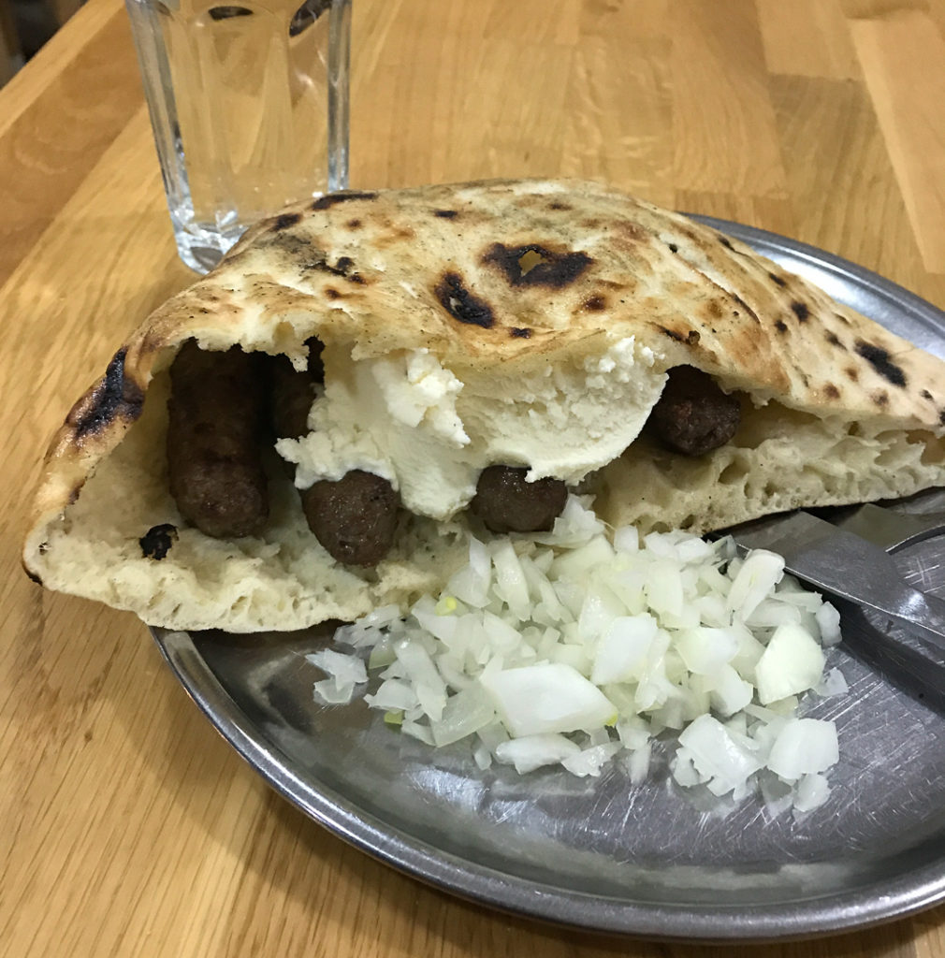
- Figure out the length of the diced onion pile located at (x=611, y=661). Answer in cm.
- 12.4cm
- Next, the distance between the white cream cheese located at (x=472, y=421) and the diced onion pile located at (x=611, y=661). Answer in cm.
- 6.5cm
- Please work out how wide the cevapi sausage located at (x=217, y=442) is. Answer in cm.
- 2.2cm
- Estimate the actual length of the white cream cheese located at (x=472, y=421). Answer in cm.
- 9.0cm
- Tell me the distance from the viewpoint to the white cream cheese located at (x=472, y=421). Answer in cm.
- 32.3cm
